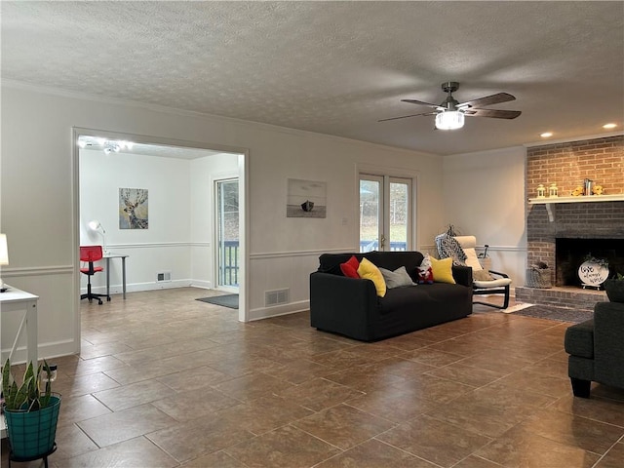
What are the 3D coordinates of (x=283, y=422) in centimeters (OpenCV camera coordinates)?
(-17, 115, 280)

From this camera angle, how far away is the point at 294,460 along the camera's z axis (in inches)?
92.1

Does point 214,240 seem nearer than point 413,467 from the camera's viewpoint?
No

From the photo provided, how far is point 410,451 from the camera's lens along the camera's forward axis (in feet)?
7.96

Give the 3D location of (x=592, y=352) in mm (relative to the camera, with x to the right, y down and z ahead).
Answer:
(1882, 795, 3094)

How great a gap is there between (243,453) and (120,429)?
83cm

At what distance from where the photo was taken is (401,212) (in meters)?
8.05

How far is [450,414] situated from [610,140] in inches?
216

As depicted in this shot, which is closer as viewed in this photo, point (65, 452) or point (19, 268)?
point (65, 452)

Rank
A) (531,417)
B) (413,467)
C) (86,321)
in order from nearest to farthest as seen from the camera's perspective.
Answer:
(413,467)
(531,417)
(86,321)

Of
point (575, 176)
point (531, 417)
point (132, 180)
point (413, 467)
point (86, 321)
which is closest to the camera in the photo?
point (413, 467)

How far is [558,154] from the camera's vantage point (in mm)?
7031

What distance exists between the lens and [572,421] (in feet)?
9.13

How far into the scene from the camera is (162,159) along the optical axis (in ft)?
28.5

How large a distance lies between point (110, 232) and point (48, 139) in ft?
13.4

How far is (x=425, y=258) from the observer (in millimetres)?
6027

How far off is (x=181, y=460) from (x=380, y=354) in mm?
2319

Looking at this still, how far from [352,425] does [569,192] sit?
5.80 meters

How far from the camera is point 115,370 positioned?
12.6ft

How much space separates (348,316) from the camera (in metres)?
4.80

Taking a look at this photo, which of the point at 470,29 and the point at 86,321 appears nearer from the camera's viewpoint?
the point at 470,29

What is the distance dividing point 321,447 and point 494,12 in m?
2.68

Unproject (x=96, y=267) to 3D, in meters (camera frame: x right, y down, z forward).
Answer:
(-3.50, 0.55, 7.47)
